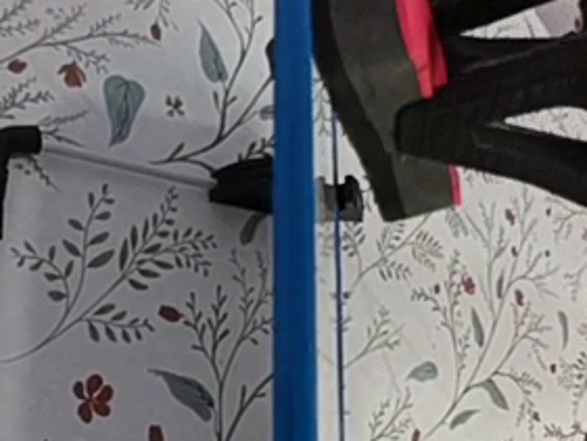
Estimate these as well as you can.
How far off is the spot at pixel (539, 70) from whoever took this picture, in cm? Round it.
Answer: Approximately 13 cm
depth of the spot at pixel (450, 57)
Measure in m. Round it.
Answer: Approximately 0.16 m
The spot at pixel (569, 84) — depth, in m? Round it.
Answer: Approximately 0.13 m
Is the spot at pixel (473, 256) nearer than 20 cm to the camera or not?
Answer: No
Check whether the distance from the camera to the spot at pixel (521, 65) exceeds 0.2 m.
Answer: No
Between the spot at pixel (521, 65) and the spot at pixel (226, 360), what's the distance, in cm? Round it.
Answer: Approximately 19 cm
